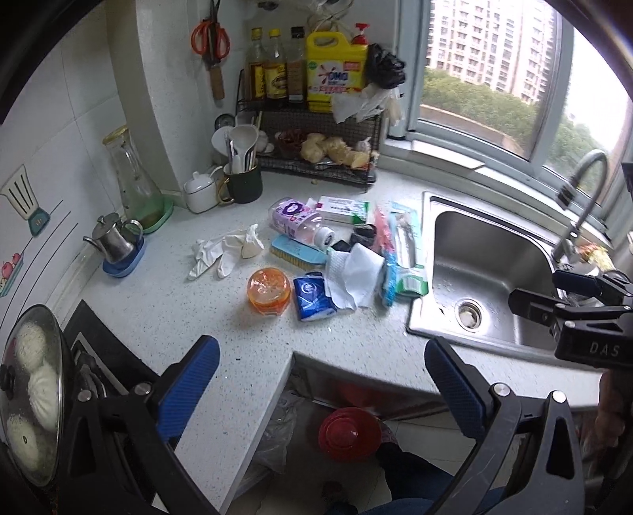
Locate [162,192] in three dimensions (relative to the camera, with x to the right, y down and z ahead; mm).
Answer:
(-433, -200, 544)

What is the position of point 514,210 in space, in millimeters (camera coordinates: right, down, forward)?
(608, -171, 570)

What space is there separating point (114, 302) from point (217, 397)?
0.322m

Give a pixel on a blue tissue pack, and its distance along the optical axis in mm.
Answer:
(312,297), 377 mm

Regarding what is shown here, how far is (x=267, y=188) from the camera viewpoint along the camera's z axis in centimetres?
60.1

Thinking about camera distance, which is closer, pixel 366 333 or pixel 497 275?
pixel 366 333

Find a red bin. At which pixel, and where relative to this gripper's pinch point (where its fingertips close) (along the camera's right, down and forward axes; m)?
(348, 432), offset (0.109, 0.609, 0.653)

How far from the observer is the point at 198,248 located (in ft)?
1.442

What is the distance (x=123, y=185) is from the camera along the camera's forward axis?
395mm

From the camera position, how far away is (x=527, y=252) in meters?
0.516

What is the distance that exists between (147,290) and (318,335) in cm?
35.3

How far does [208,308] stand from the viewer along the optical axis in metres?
0.384

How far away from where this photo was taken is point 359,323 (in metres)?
0.371

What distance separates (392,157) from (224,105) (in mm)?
496

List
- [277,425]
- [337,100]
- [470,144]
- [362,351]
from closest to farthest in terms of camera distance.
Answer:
1. [362,351]
2. [337,100]
3. [470,144]
4. [277,425]

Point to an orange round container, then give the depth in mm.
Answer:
(269, 291), 345 mm

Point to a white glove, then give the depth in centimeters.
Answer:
(222, 251), 44.1 centimeters

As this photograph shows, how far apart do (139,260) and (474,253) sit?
0.884m

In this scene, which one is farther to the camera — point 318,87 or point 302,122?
point 302,122

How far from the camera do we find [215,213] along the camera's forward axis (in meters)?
0.541

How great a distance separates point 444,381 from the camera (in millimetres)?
89

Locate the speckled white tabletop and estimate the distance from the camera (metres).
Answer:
(166,317), 0.368 metres

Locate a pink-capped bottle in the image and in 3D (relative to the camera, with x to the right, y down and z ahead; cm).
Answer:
[297, 220], at (-4.3, -8.3, 44.4)
